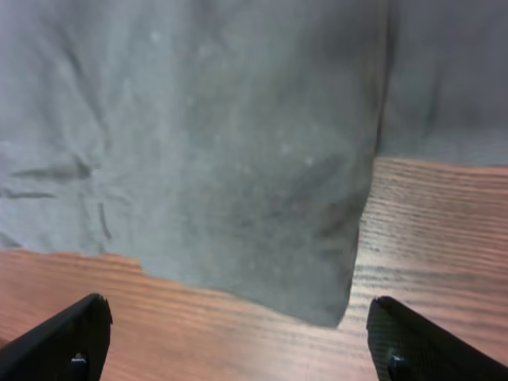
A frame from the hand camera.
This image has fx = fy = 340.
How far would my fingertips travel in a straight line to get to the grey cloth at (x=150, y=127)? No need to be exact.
11 cm
